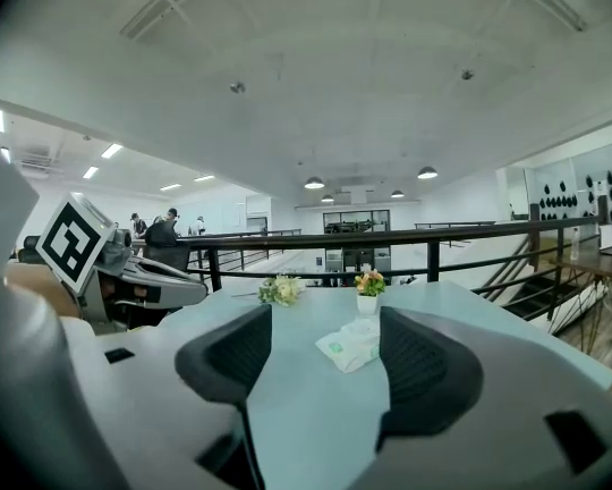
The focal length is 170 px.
Could you estimate how far the spot at pixel (299, 145) is from the camera? No need to be exact. Don't use digits.
Answer: three hundred eighty-six centimetres
what is distance between the spot at pixel (299, 145) and the spot at pixel (198, 121)
No need to be exact. Don't use digits.
Answer: two hundred thirty-nine centimetres
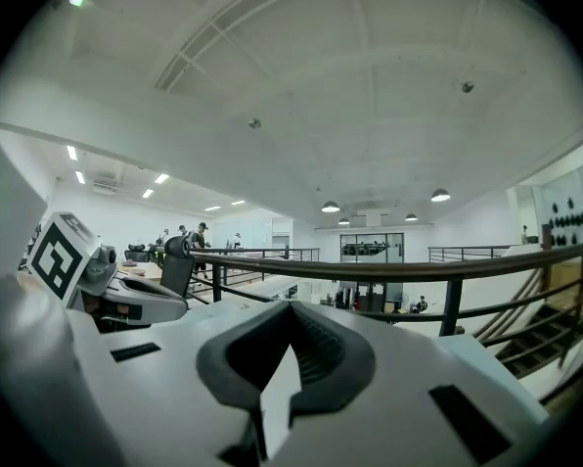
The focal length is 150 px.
Could you estimate how far the spot at pixel (209, 151) is from the camera? No need to be exact. Don't use digits.
Answer: two hundred thirty-five centimetres
what is distance between the spot at pixel (368, 105) and the spot at pixel (291, 94)
No need to be exact. Don't use digits.
Answer: one hundred thirty-seven centimetres
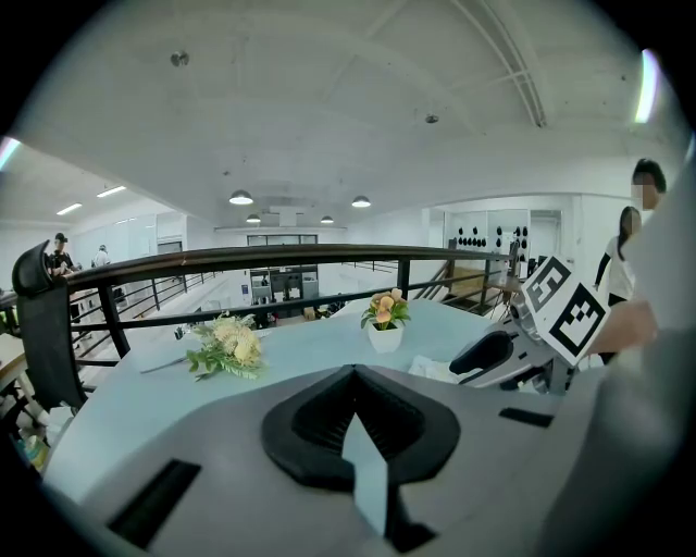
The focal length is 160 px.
Could you estimate how far the spot at pixel (270, 277) is from the camera? No need to be exact. Don't use digits.
Answer: six hundred thirty-five centimetres
what is distance between the spot at pixel (266, 381) and the spot at pixel (270, 277)
No need to be exact. Don't use digits.
Answer: six hundred eighty-four centimetres
